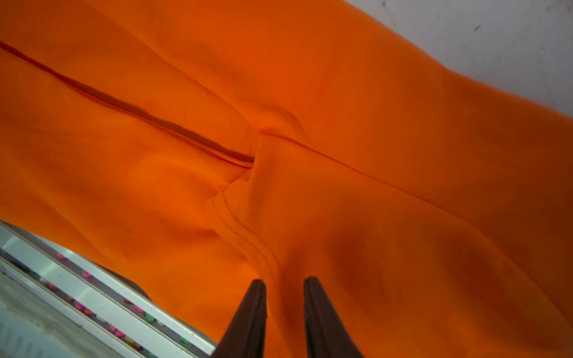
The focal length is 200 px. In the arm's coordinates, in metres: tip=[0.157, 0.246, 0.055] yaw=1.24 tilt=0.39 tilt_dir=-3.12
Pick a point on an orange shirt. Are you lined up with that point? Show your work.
Orange shirt: at (227, 143)
Where the gripper would land: (292, 249)
Error right in the image ≈ -0.041 m
Error up in the image ≈ 0.065 m
Image right, in the arm's axes = (cos(yaw), sin(yaw)) = (cos(1.24), sin(1.24)) = (0.325, 0.946)
Image up, in the arm's axes = (-sin(yaw), cos(yaw)) = (-0.946, 0.325)
Move = error right × image right + error up × image up = -0.041 × (0.325, 0.946) + 0.065 × (-0.946, 0.325) = (-0.075, -0.018) m
New position = tip + move = (0.157, 0.246) + (-0.075, -0.018) = (0.082, 0.228) m
Length of the move = √((-0.075)² + (-0.018)²) = 0.077 m
Lined up (within 0.02 m)? 0.077 ≥ 0.02, so no
